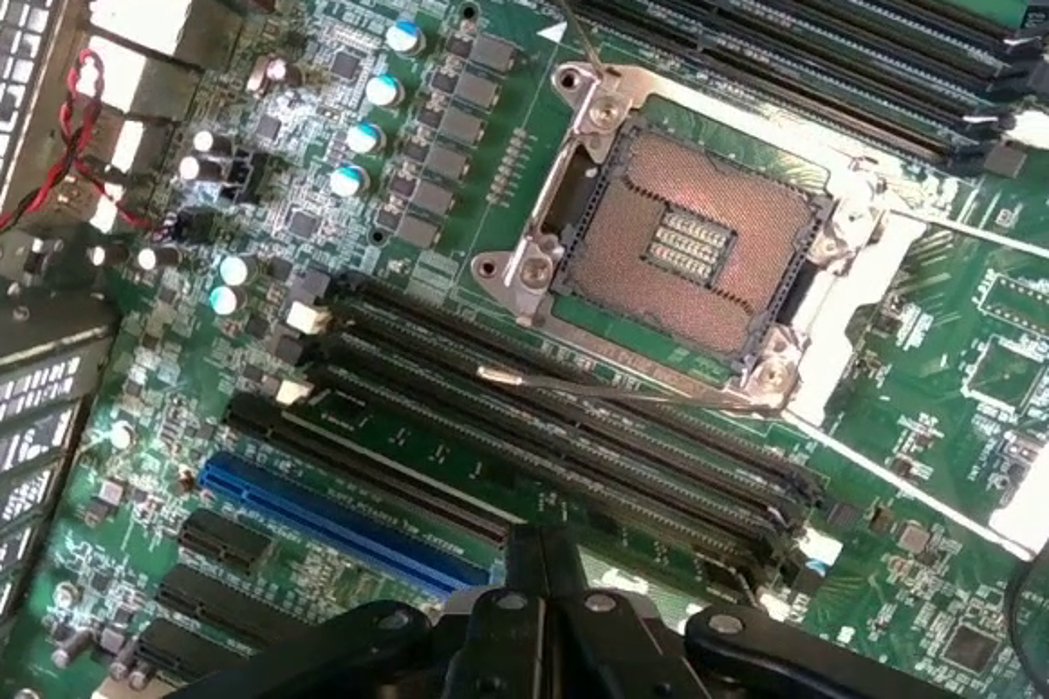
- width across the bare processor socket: 5.8 cm.
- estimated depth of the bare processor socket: 19.5 cm.
